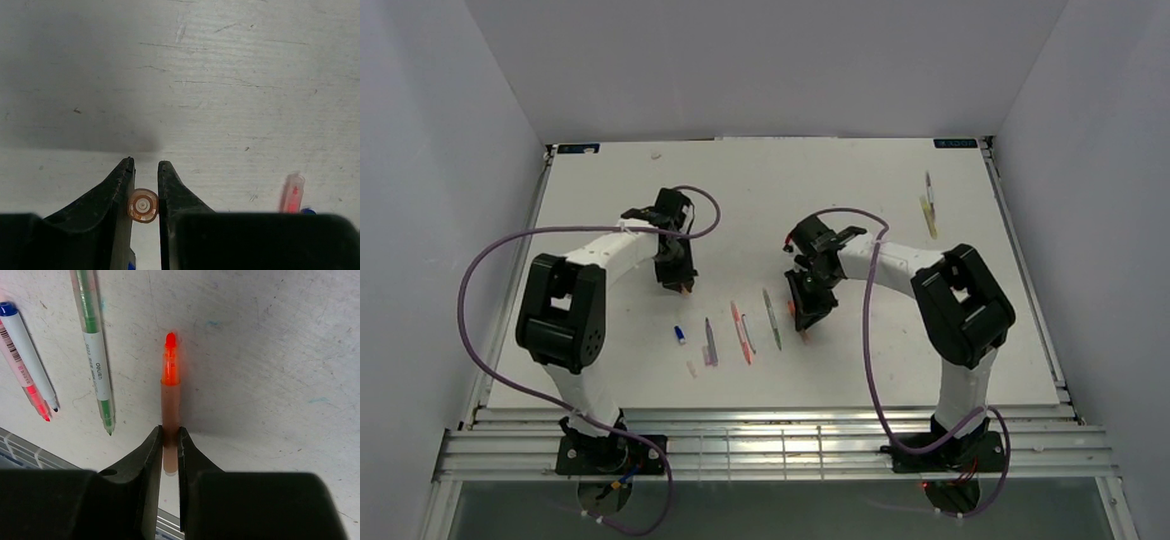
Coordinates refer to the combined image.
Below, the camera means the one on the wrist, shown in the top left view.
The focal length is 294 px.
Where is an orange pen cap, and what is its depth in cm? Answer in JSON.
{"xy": [145, 207], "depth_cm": 11.9}
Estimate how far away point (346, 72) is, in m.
0.142
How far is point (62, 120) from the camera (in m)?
0.143
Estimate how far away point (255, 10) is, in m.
0.120
